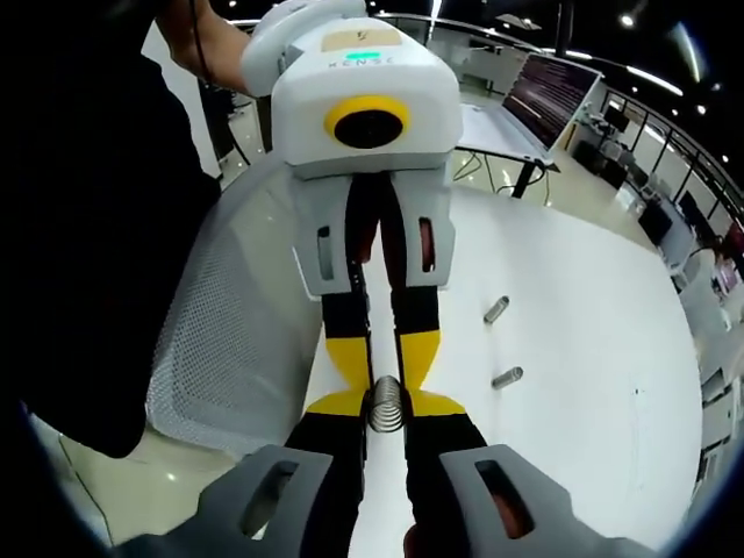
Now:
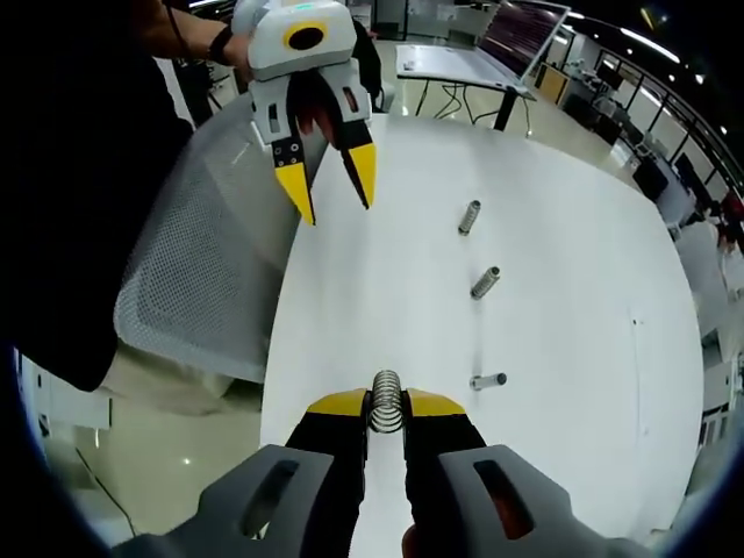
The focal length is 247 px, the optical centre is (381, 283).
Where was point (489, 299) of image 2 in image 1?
[509, 389]
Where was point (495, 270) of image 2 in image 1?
[519, 370]
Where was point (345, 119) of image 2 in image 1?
moved
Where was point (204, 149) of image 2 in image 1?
[230, 216]
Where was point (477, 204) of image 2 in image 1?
[505, 299]
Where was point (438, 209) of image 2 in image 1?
[465, 296]
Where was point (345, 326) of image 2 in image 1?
hidden
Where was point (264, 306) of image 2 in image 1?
[290, 385]
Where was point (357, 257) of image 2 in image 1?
[387, 346]
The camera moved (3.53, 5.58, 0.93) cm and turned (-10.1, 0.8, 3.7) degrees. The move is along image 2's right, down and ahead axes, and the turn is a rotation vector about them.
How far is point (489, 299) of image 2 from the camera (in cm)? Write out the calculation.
Same point in image 1: (509, 389)
Lens distortion: too large to triangulate
Depth by eye ~ 27.9 cm
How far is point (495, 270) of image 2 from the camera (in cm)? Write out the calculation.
Same point in image 1: (519, 370)
Lens distortion: too large to triangulate
Depth by eye ~ 23.2 cm
